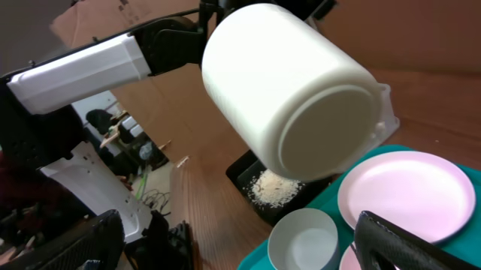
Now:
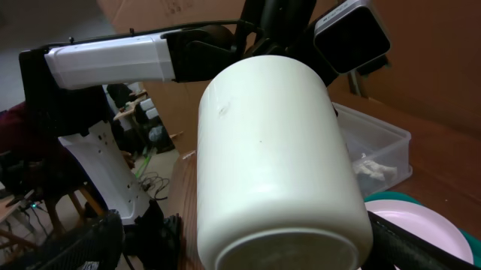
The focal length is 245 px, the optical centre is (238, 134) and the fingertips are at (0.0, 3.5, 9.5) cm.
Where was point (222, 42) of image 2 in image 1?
[189, 27]
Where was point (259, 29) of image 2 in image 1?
[220, 8]
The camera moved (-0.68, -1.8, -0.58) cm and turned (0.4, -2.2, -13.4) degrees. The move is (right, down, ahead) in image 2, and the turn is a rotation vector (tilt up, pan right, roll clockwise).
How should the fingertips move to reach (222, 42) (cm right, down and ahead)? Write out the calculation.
Match in image 1: (189, 27)
Lens distortion: small
Corrected for the turn = (189, 27) rotated by (-0.4, 2.2, 13.4) degrees = (224, 22)
Shift in y = 22 - 42 = -20 px
Pixels from centre = 22 - 134 = -112 px
Depth = (focal length * move down - pixels from centre * move ahead) / shift = (245 * (-1.8) - (-112) * (-0.58)) / (-20) = (-441 - 64.96) / (-20) = -505.96 / (-20) = 25.3 cm
Right of the camera = (x - centre x) * depth / focal length = (222 - 238) * 25.3 / 245 = -1.7 cm
Down from the camera = (y - centre y) * depth / focal length = (42 - 134) * 25.3 / 245 = -9.5 cm
Offset = (right, down, depth) - fingertips = (-1.7, -9.5, 25.3) - (0.0, 3.5, 9.5) = (-1.7, -13.0, 15.8) cm
Between the fingers? no
